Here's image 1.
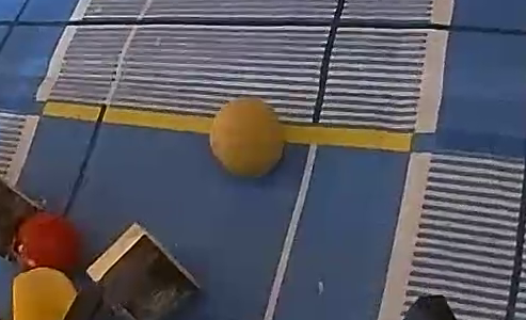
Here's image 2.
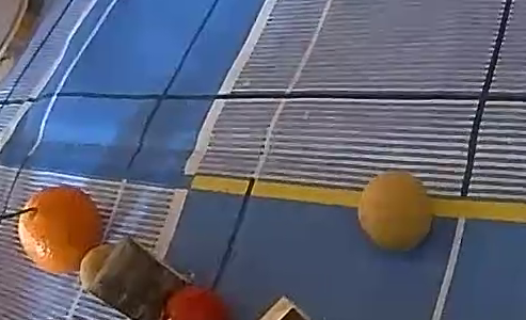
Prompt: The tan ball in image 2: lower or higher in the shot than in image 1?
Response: Lower.

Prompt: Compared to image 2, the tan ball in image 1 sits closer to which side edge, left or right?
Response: Left.

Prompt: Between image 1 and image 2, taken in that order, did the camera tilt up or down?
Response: Up.

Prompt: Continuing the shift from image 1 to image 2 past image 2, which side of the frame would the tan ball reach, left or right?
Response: Right.

